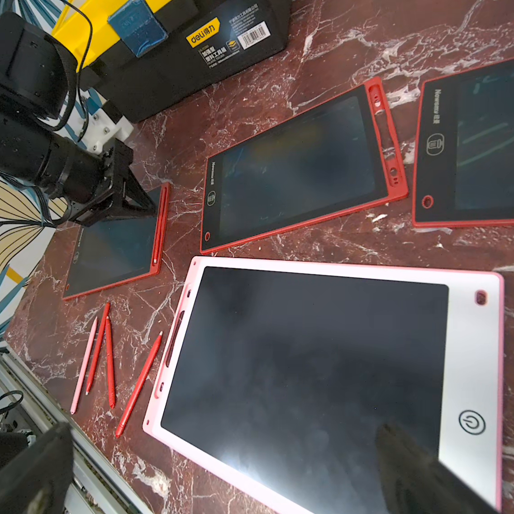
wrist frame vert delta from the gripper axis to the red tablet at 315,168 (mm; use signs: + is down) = -27
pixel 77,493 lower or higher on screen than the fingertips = lower
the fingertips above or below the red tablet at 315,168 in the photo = below
